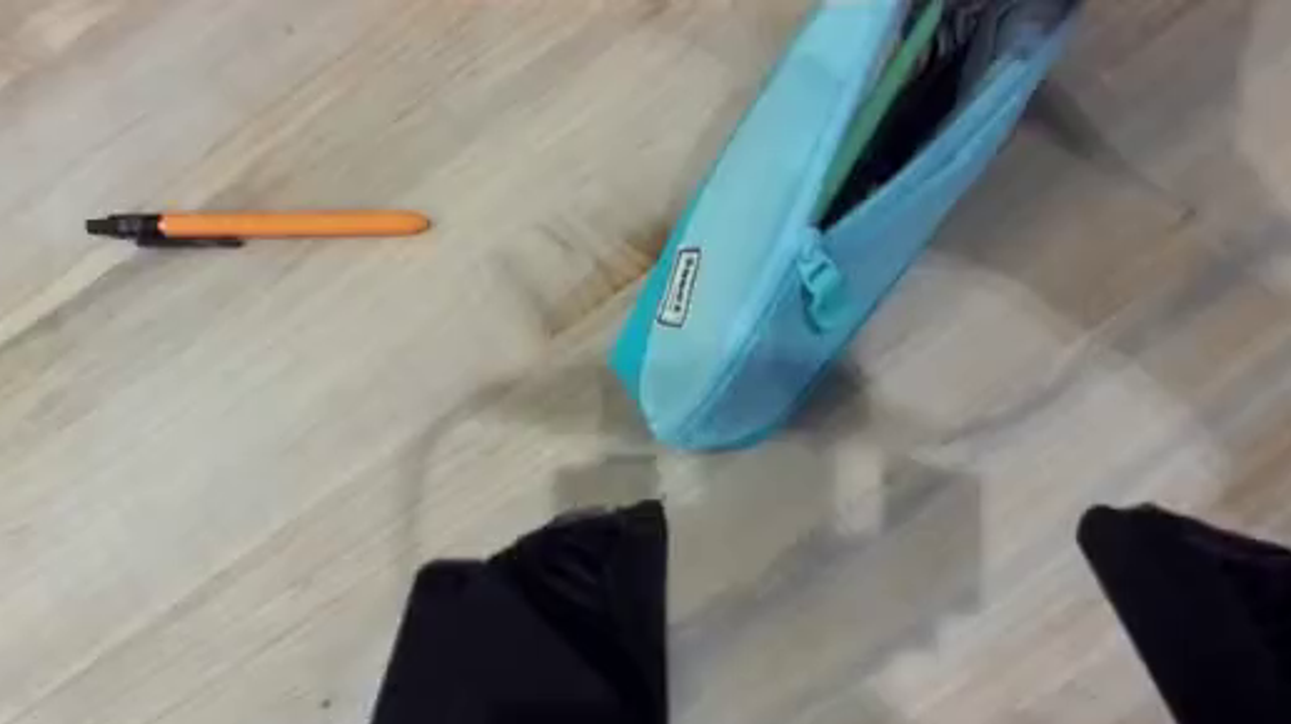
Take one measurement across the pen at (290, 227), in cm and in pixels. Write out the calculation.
True span: about 14.8 cm
Opposite edges: (88, 230), (430, 226)
Span in pixels = sqrt((430 - 88)^2 + (230 - 226)^2) = 342 px
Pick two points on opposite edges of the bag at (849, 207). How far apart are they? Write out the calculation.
True span: about 8.4 cm
Opposite edges: (736, 131), (916, 252)
Span in pixels = sqrt((916 - 736)^2 + (252 - 131)^2) = 217 px
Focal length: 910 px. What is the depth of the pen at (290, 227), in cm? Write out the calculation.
Depth = focal length * true span / span in pixels = 910 * 14.8 / 342 = 39.4 cm
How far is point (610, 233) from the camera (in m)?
0.406
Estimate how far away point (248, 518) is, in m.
0.403
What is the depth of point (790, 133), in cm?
32.8
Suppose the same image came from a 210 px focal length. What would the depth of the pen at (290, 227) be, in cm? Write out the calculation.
Depth = focal length * true span / span in pixels = 210 * 14.8 / 342 = 9.1 cm
